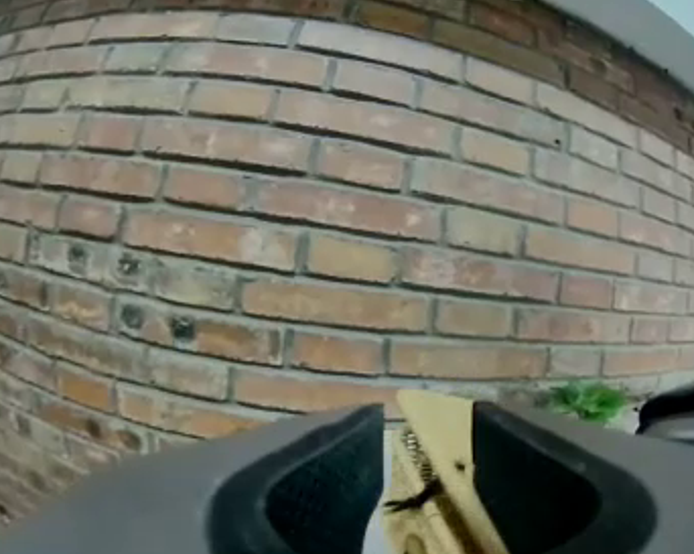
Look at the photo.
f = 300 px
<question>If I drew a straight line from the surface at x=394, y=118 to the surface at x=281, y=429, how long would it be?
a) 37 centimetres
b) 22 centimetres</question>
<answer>a</answer>
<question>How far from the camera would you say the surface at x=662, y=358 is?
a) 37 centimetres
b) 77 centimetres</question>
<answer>a</answer>
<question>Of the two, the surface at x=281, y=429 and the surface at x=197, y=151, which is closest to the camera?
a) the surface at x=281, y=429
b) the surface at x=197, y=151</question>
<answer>a</answer>
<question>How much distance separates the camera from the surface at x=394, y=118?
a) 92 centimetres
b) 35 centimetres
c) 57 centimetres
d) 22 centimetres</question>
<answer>b</answer>
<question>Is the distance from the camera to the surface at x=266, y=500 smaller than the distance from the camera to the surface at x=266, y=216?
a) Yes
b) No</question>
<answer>a</answer>
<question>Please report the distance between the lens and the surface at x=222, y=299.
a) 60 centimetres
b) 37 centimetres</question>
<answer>b</answer>
